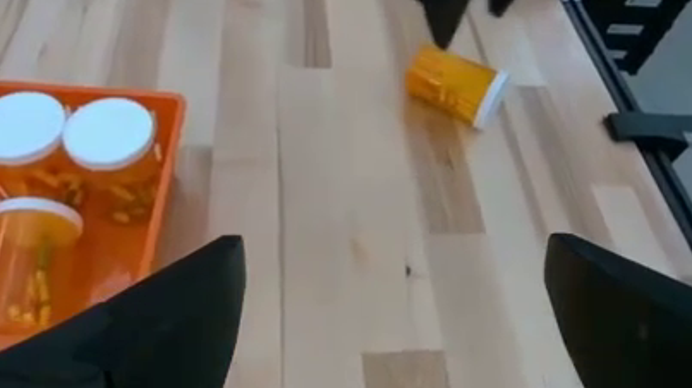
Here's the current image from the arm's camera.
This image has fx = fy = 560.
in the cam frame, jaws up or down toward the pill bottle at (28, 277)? Down
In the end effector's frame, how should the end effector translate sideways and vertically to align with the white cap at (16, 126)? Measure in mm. Left 183mm, down 24mm
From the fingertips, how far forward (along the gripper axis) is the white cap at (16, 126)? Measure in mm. About 177mm
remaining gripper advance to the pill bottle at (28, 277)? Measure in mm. About 148mm
